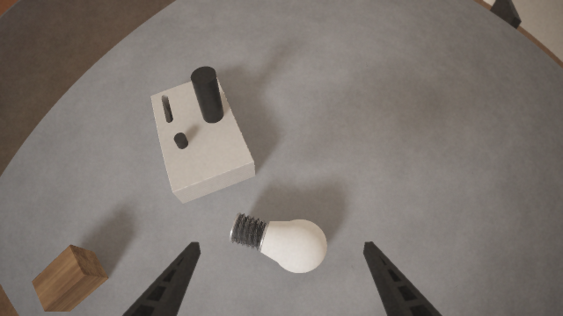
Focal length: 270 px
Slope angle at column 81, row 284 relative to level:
89°
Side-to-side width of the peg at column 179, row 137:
1.1 cm
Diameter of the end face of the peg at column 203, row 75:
2.0 cm
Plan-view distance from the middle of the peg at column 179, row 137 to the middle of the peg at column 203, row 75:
4.0 cm
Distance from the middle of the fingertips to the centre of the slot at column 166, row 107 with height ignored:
17.6 cm
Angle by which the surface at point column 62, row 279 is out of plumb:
90°
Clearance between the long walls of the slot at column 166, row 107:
0.7 cm
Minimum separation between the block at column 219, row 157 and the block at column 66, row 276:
10.4 cm
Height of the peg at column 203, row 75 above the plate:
5.3 cm
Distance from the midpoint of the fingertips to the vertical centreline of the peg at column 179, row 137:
12.8 cm
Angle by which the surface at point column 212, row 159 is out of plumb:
90°
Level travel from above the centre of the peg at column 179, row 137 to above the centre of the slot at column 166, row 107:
4.8 cm
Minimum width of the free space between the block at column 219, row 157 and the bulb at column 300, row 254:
3.4 cm
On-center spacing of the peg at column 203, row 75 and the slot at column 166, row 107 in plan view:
5.0 cm
